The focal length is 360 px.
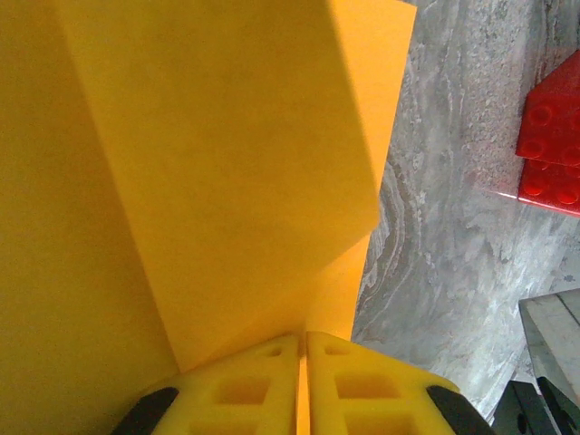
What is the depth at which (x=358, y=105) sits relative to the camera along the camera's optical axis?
0.08m

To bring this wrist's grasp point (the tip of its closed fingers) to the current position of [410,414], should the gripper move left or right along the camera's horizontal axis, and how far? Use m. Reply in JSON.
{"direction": "right", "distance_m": 0.017}

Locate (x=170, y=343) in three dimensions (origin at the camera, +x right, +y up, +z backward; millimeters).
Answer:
(-22, -23, -64)

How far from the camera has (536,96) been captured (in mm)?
157

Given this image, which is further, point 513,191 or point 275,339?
point 513,191

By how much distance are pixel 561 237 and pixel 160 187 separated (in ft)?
1.67

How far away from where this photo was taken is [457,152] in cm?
12.6

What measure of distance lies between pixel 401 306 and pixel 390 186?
0.193 feet

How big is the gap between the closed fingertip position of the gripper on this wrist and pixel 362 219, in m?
0.04

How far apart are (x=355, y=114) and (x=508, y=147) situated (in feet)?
0.41

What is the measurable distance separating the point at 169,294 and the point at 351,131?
0.05 meters

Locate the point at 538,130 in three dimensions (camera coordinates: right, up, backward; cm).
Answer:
(11.2, 4.0, -16.2)

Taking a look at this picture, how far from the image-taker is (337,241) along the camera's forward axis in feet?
0.29

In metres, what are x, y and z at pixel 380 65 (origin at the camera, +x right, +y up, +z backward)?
(0.019, 0.034, -0.078)

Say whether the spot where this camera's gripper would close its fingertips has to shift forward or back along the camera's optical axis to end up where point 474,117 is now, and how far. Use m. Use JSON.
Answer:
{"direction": "forward", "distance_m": 0.034}

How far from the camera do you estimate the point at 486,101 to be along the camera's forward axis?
0.13 meters

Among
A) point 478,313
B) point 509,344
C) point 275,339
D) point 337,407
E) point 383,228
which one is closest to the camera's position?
point 337,407

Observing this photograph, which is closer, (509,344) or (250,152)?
(250,152)

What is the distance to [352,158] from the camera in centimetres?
8.2

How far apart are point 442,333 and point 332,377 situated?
0.15m

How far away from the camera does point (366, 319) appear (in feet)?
0.39

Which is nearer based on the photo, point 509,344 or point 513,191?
point 513,191

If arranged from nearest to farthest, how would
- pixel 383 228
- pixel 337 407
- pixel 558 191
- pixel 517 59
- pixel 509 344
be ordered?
pixel 337 407 < pixel 383 228 < pixel 517 59 < pixel 558 191 < pixel 509 344

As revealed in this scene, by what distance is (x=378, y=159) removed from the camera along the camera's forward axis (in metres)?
0.09

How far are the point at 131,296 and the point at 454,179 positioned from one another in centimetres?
11.8

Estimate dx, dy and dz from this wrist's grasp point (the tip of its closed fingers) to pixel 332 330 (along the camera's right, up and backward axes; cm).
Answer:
(0.9, 0.3, -0.9)

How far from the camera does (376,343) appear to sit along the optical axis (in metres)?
0.13
